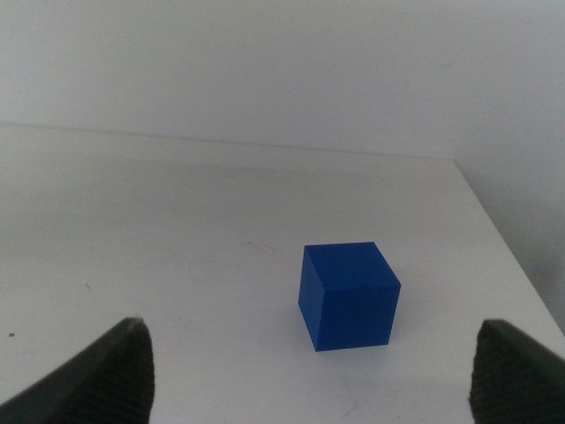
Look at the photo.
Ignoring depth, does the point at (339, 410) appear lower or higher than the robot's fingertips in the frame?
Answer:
In the frame, the point at (339, 410) appears lower than the robot's fingertips.
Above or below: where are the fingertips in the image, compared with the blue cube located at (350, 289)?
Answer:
In the image, the fingertips are below the blue cube located at (350, 289).
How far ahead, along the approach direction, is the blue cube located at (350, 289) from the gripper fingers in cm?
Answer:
It's 19.0 cm.
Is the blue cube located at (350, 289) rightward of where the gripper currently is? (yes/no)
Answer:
Yes.
